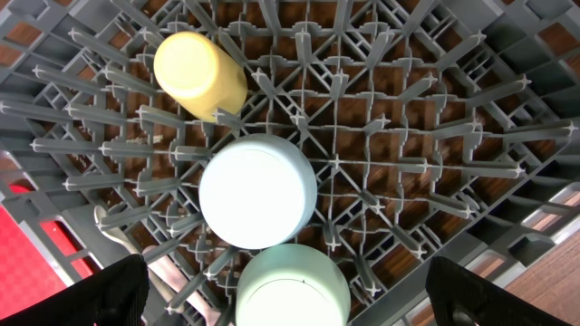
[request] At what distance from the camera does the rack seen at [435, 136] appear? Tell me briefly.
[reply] Around 32.3 centimeters.
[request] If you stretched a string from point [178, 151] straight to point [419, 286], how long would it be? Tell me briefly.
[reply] Just about 29.1 centimeters.
